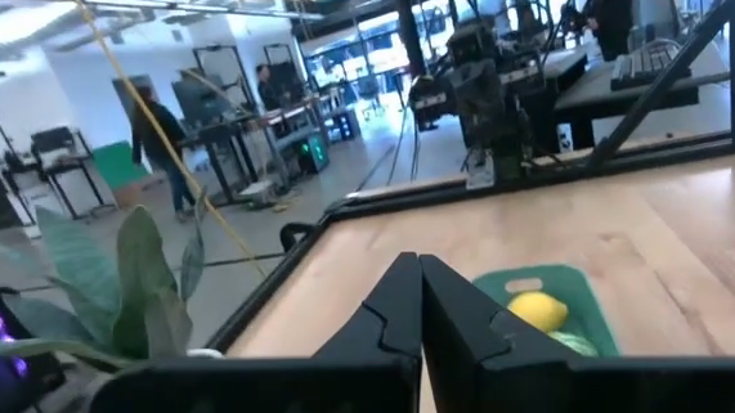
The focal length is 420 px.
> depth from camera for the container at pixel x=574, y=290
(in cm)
approximately 36.5 cm
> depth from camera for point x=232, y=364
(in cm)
approximately 3.6 cm
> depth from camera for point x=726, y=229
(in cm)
approximately 45.5 cm
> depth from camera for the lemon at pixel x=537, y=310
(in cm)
approximately 35.6 cm
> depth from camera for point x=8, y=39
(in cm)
approximately 466.2 cm
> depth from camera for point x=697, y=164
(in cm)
approximately 63.8 cm
